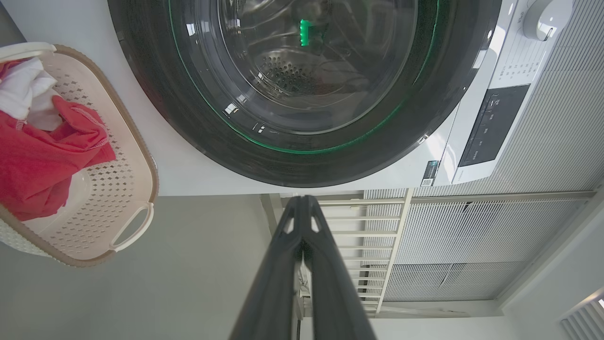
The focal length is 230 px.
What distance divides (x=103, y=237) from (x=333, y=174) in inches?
17.06

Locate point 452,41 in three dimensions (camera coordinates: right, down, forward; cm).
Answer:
(19.7, -18.2, 29.5)

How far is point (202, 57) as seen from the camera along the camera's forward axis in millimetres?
372

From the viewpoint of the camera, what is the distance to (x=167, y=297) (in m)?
0.754

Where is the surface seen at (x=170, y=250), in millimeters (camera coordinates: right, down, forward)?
(-447, 238, 764)

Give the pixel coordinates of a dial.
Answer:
[543,19]

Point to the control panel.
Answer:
(491,125)

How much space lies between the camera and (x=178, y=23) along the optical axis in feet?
1.099

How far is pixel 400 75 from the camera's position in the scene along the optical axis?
1.187ft

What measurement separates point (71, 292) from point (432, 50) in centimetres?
77.5

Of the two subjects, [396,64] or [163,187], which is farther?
[163,187]

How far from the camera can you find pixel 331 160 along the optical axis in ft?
1.425

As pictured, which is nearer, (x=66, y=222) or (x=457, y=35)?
(x=457, y=35)

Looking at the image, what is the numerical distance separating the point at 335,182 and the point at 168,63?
33.9 cm

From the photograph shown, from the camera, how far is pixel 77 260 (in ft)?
1.115

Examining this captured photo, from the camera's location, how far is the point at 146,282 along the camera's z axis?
652mm

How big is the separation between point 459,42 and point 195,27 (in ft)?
1.244

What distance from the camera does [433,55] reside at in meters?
0.320

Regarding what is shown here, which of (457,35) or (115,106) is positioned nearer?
(457,35)
